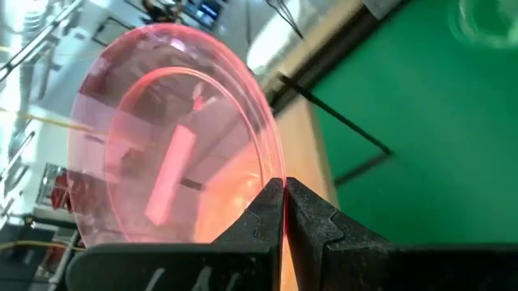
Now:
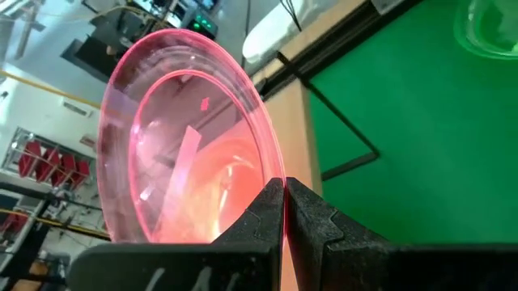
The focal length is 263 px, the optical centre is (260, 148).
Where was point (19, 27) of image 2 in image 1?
[39, 71]
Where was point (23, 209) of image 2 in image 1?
[60, 240]
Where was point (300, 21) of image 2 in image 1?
[300, 28]
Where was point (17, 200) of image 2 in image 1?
[54, 232]
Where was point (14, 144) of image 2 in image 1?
[45, 179]
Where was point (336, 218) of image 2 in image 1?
on the gripper
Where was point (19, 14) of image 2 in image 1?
[37, 59]
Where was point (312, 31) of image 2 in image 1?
[313, 36]
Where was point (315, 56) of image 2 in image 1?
[316, 64]
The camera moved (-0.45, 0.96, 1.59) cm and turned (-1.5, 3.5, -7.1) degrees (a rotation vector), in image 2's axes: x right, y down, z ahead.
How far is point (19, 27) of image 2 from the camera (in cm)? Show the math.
In image 1: (39, 71)
Lens distortion: small
With the camera's turn undone = (39, 71) rotated by (1.5, -3.5, 7.1) degrees = (20, 29)
Shift in y = 29 - 27 = 2 px, too small to triangulate
Depth ≈ 412.6 cm
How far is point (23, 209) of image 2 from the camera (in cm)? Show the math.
In image 1: (60, 240)
Lens distortion: small
With the camera's turn undone = (60, 240) rotated by (1.5, -3.5, 7.1) degrees = (25, 209)
Shift in x = 25 - 23 = 2 px, too small to triangulate
Depth ≈ 225.2 cm
